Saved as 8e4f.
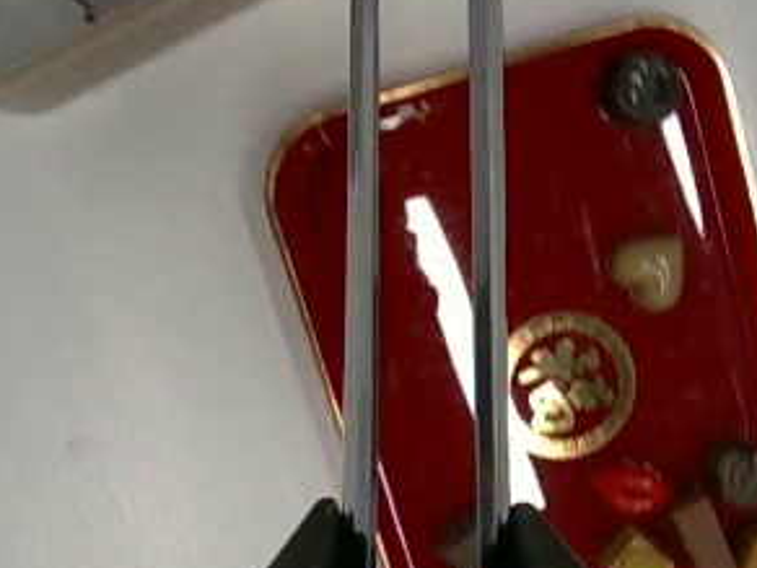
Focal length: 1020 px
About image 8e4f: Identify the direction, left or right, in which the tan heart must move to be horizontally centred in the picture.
left
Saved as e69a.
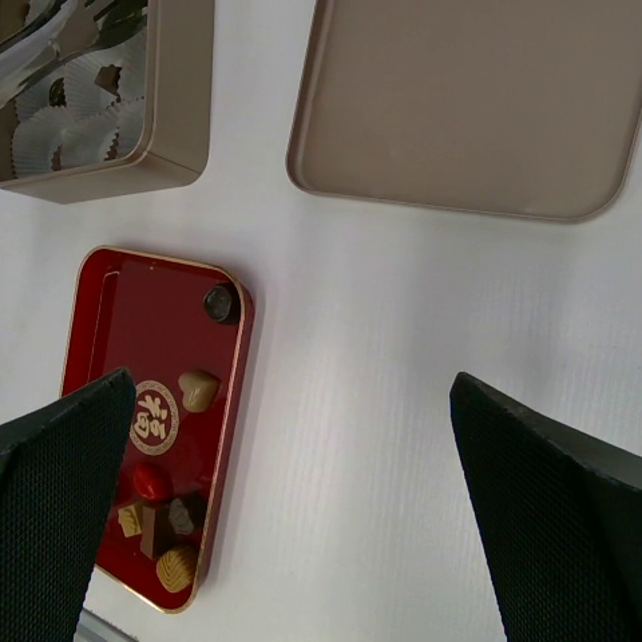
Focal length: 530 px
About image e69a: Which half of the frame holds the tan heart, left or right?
left
